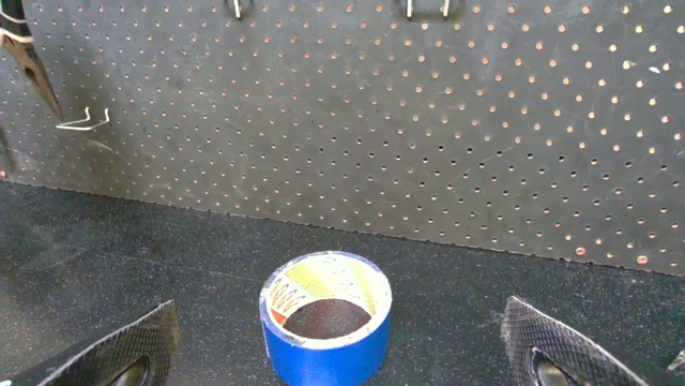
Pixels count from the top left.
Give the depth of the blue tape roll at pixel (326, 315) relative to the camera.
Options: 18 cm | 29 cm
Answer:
29 cm
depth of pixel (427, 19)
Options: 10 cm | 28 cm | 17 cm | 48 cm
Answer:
28 cm
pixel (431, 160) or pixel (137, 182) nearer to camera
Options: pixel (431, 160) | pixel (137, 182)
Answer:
pixel (431, 160)
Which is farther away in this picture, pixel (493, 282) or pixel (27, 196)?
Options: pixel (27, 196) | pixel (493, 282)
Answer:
pixel (27, 196)
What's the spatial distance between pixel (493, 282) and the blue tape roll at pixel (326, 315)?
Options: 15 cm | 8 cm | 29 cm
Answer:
15 cm
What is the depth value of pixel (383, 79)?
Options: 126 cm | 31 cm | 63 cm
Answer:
31 cm
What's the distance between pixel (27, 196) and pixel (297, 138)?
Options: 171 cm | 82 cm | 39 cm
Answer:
39 cm
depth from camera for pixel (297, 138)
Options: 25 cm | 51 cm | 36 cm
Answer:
36 cm
